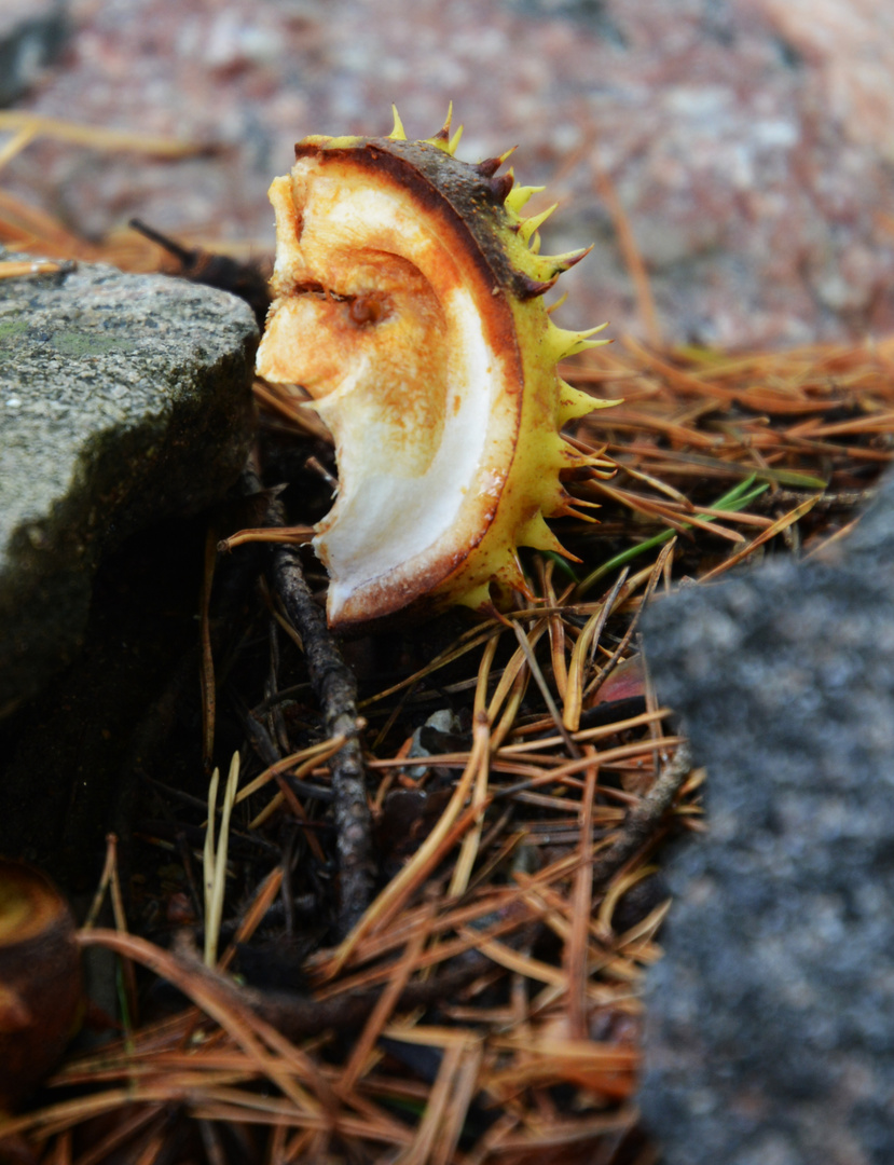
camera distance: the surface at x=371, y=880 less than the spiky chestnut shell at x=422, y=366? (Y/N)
Y
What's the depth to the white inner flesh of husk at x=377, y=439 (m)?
Roughly 0.142 m from the viewpoint.
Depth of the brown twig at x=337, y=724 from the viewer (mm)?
Roughly 132 mm from the viewpoint.
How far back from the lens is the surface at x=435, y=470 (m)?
Approximately 0.140 m.
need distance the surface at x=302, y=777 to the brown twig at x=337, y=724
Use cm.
Looks like 0.6 cm.
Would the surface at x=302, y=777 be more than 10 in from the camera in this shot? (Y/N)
N
